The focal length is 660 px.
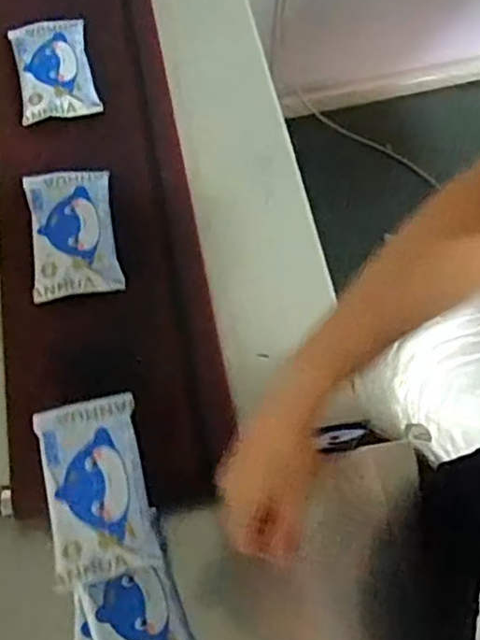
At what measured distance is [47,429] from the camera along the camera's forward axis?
0.566 m

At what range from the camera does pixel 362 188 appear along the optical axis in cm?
162.4

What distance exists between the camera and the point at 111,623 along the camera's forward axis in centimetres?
56.1

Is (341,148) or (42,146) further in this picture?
(341,148)

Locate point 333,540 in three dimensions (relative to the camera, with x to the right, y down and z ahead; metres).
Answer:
(0.092, 0.220, 0.676)

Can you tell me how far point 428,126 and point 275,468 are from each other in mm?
1544

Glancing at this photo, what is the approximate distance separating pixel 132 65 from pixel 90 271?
281 millimetres

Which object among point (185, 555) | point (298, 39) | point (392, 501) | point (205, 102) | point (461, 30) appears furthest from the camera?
point (461, 30)

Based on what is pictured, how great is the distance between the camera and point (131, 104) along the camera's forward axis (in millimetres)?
733

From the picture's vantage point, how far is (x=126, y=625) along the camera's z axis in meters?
0.562

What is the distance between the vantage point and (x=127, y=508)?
0.535 metres

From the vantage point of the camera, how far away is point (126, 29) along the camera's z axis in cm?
78.5

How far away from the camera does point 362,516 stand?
67.3 cm

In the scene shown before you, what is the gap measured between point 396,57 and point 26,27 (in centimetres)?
124.7

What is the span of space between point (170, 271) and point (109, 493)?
0.258 m

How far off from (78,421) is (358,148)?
1356mm

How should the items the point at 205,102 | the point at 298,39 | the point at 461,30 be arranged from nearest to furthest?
the point at 205,102, the point at 298,39, the point at 461,30

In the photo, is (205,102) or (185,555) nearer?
(205,102)

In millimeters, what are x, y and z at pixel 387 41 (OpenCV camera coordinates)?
(373, -711, 1693)

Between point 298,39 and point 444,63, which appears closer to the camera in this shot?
point 298,39

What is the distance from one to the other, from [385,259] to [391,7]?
4.566 ft

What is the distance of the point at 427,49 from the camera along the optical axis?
5.814 feet

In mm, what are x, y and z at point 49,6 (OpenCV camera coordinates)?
(-234, -384, 785)
